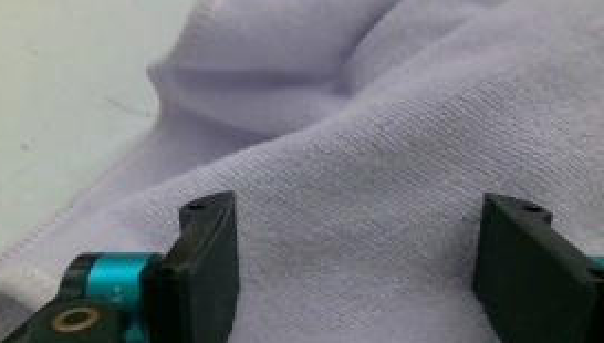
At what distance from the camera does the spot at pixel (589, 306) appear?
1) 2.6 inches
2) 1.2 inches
1) 2.6 inches
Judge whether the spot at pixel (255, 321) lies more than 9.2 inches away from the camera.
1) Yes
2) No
2) No
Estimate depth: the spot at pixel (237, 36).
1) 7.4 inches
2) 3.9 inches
1) 7.4 inches
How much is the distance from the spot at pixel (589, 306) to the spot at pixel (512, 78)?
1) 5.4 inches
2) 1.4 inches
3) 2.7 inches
3) 2.7 inches
